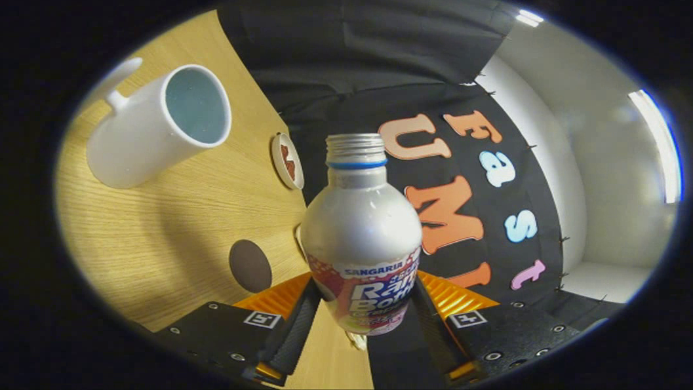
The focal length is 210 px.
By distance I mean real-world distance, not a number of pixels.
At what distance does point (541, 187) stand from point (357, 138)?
46.73 inches

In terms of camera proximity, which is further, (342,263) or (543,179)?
(543,179)

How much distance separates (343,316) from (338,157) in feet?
0.374

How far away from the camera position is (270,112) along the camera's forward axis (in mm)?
645

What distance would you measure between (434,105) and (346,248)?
1.079 metres

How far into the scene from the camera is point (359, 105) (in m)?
0.924

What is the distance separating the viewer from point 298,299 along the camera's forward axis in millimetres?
104

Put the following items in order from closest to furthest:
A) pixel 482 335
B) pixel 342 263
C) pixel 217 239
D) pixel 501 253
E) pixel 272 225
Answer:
pixel 482 335 → pixel 342 263 → pixel 217 239 → pixel 272 225 → pixel 501 253

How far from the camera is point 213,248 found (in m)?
0.218

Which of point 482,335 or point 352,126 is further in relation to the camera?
point 352,126

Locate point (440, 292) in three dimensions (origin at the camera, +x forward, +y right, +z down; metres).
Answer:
(0.103, 0.053, 0.064)

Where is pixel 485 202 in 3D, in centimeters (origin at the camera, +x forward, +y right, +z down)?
(79.1, 60.1, 3.4)

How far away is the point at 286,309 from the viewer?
9.2 cm

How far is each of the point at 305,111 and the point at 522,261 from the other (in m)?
1.315

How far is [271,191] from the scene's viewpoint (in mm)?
487

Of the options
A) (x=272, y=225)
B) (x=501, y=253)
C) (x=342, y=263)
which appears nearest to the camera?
(x=342, y=263)

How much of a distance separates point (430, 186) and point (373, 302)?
0.812 meters

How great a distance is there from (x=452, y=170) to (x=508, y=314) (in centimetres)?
88.8

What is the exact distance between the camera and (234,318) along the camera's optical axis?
7.0cm

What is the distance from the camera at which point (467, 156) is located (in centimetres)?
84.2

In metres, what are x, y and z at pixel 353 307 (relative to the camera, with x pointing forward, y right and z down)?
(0.110, 0.003, 0.075)

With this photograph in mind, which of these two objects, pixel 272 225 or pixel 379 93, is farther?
pixel 379 93

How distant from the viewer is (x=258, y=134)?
502mm
